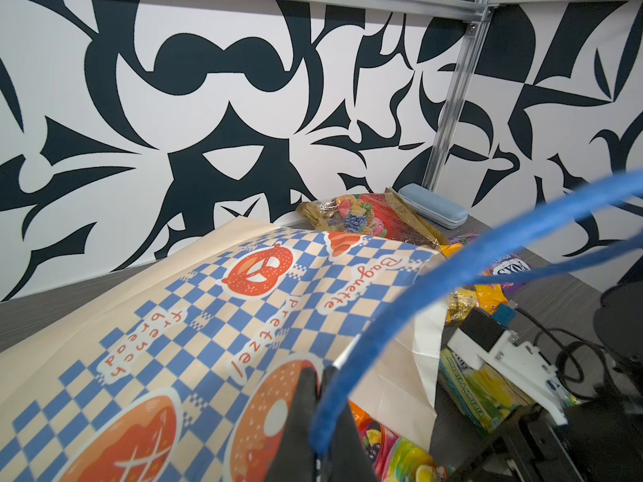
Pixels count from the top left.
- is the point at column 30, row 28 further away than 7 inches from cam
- yep
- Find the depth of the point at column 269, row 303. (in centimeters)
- I'd estimate 15.9 centimeters.
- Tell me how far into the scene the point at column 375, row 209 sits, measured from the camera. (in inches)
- It's roughly 22.1 inches from the lens.
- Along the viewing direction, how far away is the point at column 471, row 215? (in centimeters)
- About 79.0 centimeters.
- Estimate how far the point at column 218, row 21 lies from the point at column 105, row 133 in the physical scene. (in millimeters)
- They're about 235 millimeters apart.
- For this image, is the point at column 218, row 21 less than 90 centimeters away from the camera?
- yep
